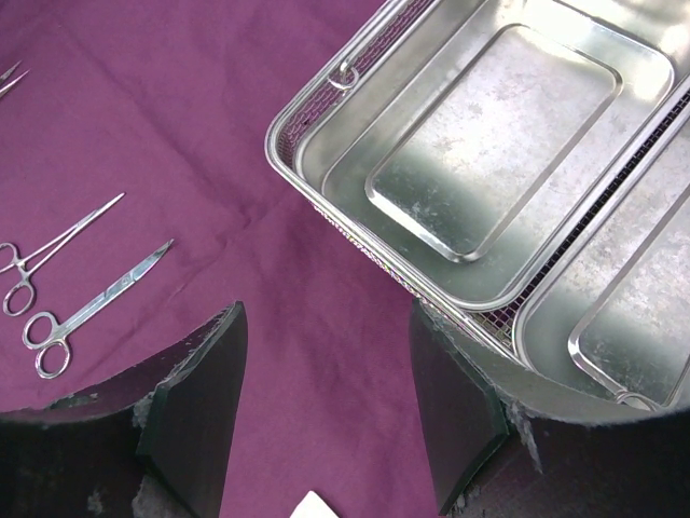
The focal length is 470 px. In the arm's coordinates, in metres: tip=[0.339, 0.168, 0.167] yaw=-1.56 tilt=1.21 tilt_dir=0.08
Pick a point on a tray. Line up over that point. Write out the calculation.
Tray: at (608, 321)
Spot straight below the gripper: (370, 362)
Error right in the image ≈ 0.141 m
Error up in the image ≈ 0.020 m
Image right, in the arm's axes = (cos(yaw), sin(yaw)) = (cos(-1.56), sin(-1.56)) = (0.011, -1.000)
Image up, in the arm's axes = (-sin(yaw), cos(yaw)) = (1.000, 0.011)
Move = error right × image right + error up × image up = 0.141 × (0.011, -1.000) + 0.020 × (1.000, 0.011) = (0.022, -0.141) m
New position = tip + move = (0.339, 0.168) + (0.022, -0.141) = (0.361, 0.027) m
Length of the move = √(0.022² + (-0.141)²) = 0.143 m
Lined up before moving (within 0.02 m)? 0.143 ≥ 0.02, so no
